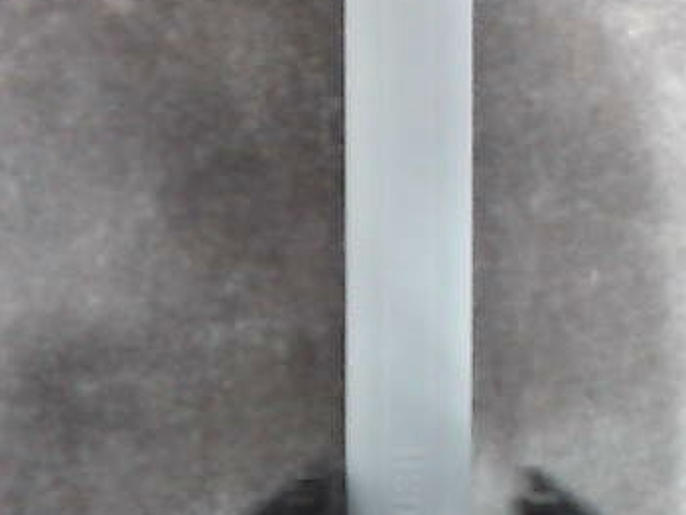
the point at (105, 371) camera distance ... 13.5 cm
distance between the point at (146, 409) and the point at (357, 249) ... 4.0 cm
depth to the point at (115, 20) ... 14.3 cm
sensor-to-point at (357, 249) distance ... 12.9 cm
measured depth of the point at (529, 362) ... 14.4 cm
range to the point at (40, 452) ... 13.2 cm
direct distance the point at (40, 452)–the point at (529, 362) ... 7.6 cm
